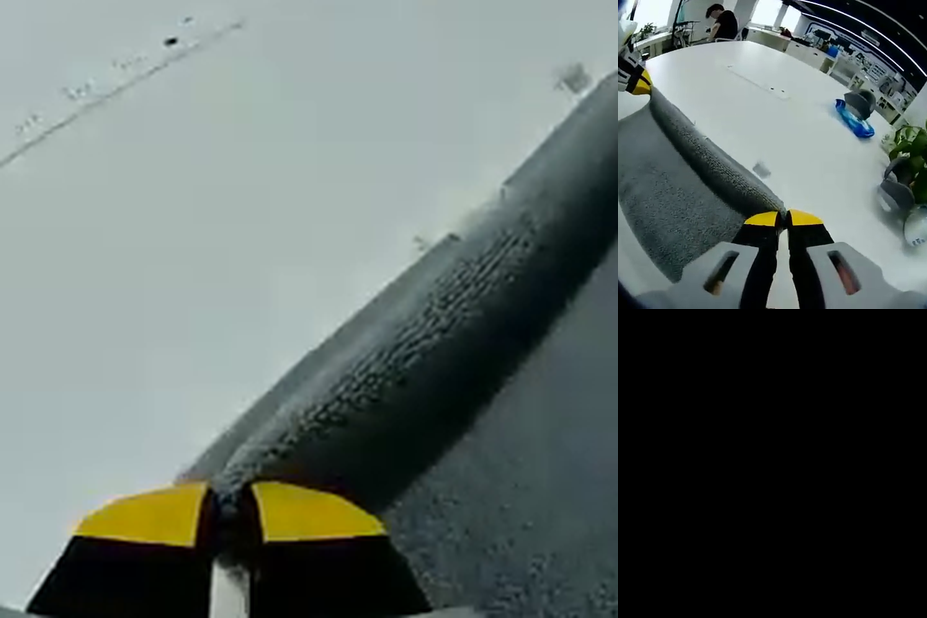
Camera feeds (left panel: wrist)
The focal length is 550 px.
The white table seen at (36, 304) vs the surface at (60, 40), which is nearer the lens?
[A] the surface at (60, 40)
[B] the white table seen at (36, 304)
[B]
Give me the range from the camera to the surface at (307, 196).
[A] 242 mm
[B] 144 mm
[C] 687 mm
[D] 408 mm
[A]
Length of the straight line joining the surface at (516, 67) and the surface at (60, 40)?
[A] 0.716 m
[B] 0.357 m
[B]
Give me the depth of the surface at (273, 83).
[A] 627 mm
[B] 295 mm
[B]
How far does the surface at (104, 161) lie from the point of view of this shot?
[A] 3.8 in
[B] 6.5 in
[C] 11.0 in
[C]
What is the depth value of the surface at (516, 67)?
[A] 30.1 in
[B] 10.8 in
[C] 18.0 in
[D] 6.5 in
[B]
